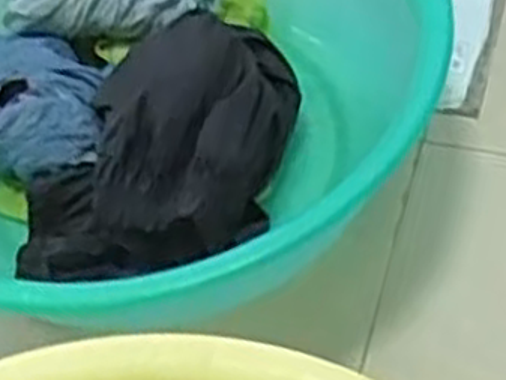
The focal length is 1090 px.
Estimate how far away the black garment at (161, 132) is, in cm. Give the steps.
Edge pixels: (16, 275), (281, 53)
Actual span: about 20.8 cm
Apparent span = sqrt((281 - 16)^2 + (275 - 53)^2) = 346 px
Depth = focal length * actual span / apparent span = 1090 * 20.8 / 346 = 65.5 cm
